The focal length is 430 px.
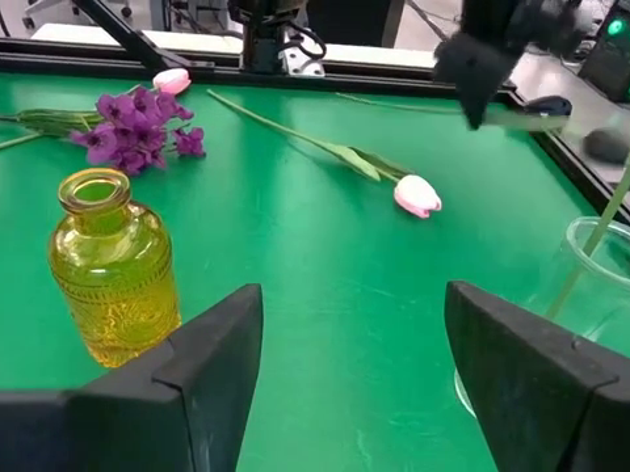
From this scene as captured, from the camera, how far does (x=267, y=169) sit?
0.458 m

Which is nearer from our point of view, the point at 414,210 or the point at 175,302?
the point at 175,302

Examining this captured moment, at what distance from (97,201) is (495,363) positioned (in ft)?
0.626

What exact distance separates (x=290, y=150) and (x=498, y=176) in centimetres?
24.7

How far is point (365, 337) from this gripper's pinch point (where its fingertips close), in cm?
21.7

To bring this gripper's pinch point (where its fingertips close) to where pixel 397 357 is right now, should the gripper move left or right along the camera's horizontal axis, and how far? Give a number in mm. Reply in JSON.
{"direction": "right", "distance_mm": 50}

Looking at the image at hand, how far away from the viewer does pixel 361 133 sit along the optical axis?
0.541m

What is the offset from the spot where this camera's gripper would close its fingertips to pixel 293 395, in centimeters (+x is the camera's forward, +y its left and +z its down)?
(16.7, 2.3, 8.5)

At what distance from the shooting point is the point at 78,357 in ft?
0.904

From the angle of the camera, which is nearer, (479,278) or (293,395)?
(293,395)

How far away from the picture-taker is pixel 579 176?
0.512 m

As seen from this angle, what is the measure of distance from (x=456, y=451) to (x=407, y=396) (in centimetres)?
4.3

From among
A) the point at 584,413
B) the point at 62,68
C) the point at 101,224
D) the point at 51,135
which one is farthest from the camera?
the point at 62,68

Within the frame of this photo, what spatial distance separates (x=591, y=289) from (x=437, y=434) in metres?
0.140

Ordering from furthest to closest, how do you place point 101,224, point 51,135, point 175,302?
point 51,135, point 175,302, point 101,224

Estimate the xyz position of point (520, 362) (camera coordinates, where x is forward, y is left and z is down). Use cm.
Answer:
(7.3, -3.5, 2.2)

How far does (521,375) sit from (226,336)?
52 millimetres

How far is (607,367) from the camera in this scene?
63mm

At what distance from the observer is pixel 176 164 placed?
1.466 ft

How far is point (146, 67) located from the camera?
579 mm

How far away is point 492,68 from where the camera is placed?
0.360 metres

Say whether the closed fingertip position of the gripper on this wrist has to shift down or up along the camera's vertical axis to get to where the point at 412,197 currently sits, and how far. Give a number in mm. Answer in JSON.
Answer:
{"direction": "up", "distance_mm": 56}

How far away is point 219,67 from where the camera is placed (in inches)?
23.75

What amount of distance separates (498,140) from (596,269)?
43.4 centimetres

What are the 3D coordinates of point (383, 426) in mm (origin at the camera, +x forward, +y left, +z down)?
(268, -44, 121)

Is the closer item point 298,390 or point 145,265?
point 145,265

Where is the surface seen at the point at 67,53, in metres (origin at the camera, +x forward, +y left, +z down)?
(0.602, 0.358, -0.265)
